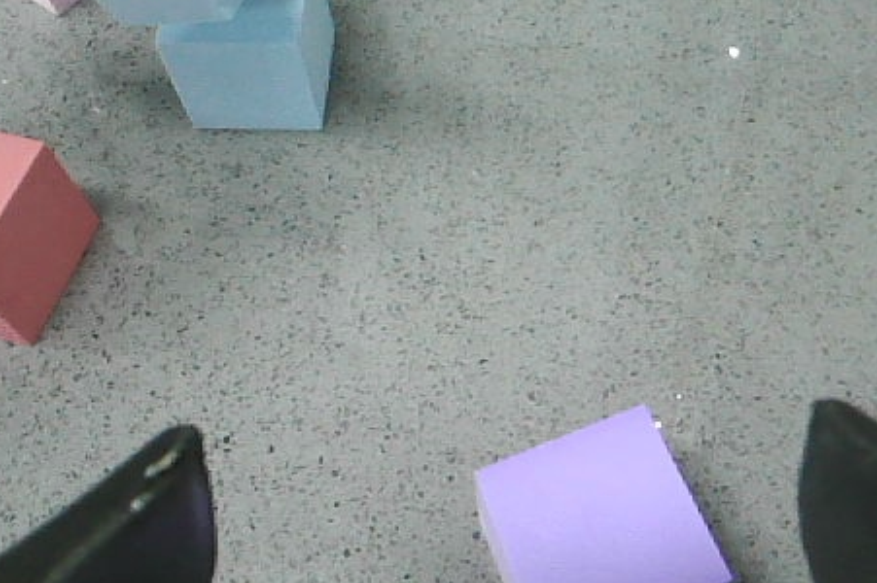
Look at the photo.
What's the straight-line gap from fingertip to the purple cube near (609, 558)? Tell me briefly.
Estimated at 19.0cm.
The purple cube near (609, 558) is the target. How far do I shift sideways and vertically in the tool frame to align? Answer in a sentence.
Shift 3.0cm to the right and 12.6cm down.
